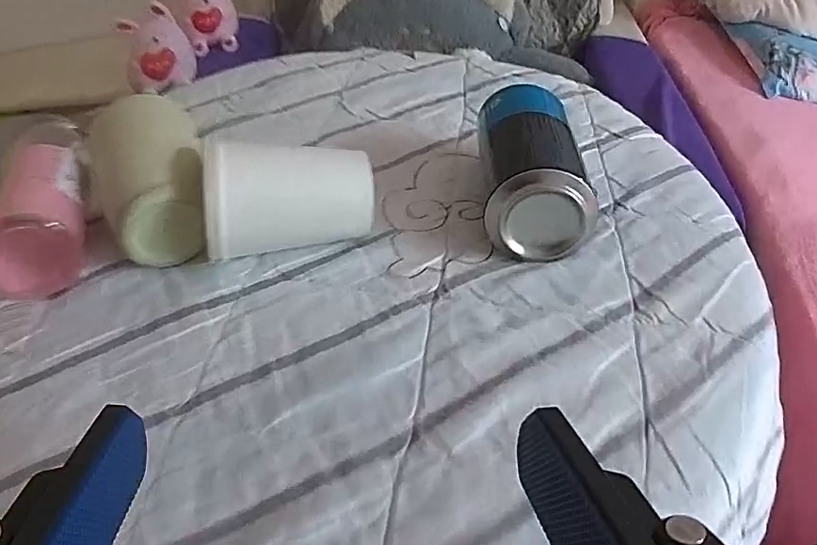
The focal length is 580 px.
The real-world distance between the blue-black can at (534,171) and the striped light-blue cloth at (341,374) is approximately 15 centimetres.
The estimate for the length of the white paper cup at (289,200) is 10 centimetres.
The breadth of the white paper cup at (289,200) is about 6 centimetres.
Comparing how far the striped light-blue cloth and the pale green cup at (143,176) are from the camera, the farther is the pale green cup.
